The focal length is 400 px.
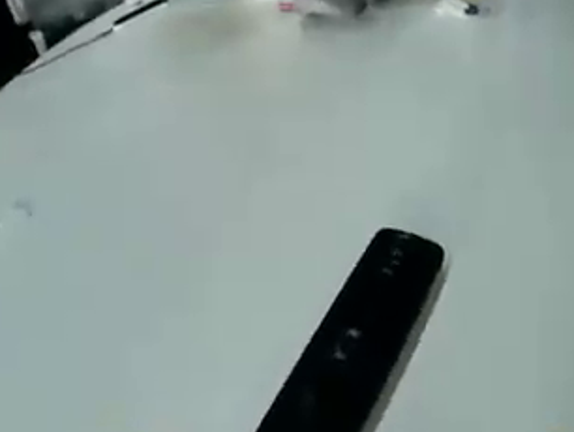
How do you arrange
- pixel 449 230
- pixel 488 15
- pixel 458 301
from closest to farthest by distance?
pixel 458 301 < pixel 449 230 < pixel 488 15

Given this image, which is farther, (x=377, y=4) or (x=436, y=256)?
(x=377, y=4)

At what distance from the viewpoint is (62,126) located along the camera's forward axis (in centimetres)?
41.1

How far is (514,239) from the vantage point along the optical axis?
0.626 ft

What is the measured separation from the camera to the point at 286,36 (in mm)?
429

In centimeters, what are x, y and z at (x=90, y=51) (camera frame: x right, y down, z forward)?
(-36.1, -29.5, 60.7)

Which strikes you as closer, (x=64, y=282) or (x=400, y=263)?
(x=400, y=263)

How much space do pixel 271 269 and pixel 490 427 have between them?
0.135m

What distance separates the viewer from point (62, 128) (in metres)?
0.406

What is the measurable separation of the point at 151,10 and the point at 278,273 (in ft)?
2.364

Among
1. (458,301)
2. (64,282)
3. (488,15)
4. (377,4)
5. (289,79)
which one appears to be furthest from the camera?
(377,4)

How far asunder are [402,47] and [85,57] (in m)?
0.535

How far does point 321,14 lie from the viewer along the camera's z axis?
1.532 feet

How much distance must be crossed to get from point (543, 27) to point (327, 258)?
42.8 centimetres

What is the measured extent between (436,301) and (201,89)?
0.303 m

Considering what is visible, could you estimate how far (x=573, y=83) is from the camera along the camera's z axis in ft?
0.943

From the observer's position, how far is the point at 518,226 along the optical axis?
0.643 feet

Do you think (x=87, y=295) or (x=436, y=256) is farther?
(x=87, y=295)

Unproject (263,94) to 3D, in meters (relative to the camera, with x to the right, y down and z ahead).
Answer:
(-0.023, -0.106, 0.339)

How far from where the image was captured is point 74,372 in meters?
0.192

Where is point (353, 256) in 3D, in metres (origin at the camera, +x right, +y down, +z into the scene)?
(0.035, 0.021, 0.206)

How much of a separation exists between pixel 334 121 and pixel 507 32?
26.7 centimetres

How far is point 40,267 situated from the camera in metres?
0.257
